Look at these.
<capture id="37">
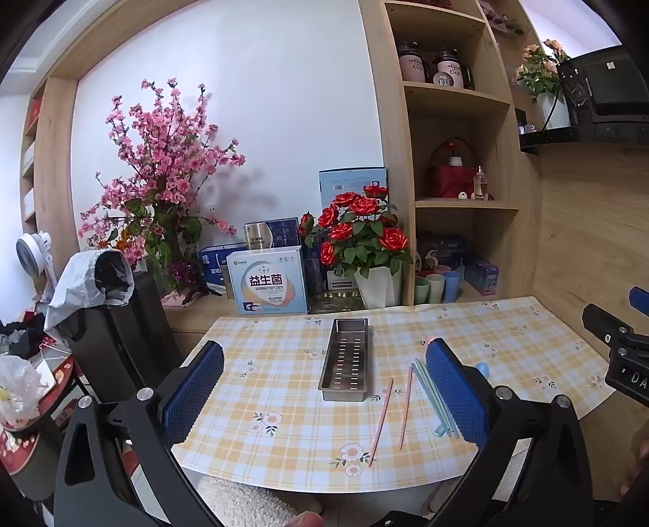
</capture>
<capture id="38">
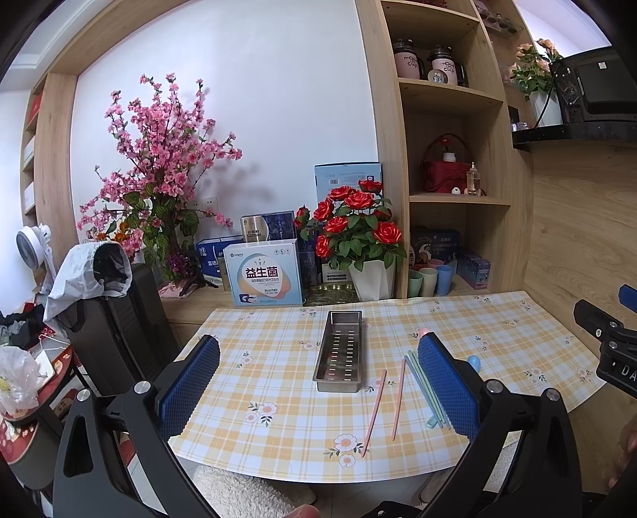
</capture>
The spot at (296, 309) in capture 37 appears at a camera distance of 91 cm.
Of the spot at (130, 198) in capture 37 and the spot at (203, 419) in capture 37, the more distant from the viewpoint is the spot at (130, 198) in capture 37.
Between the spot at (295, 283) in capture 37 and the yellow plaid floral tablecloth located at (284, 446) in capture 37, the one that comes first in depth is the yellow plaid floral tablecloth located at (284, 446) in capture 37.
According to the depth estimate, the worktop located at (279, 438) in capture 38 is 36 cm from the camera.
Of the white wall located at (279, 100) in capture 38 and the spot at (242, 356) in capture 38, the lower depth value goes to the spot at (242, 356) in capture 38.
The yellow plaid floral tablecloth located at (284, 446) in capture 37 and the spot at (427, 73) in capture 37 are 125 cm apart.
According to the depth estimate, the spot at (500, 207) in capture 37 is 65 cm from the camera.
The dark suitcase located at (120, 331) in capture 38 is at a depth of 58 cm.
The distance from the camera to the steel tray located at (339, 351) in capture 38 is 60 cm.
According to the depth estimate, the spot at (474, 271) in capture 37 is 93 cm from the camera.
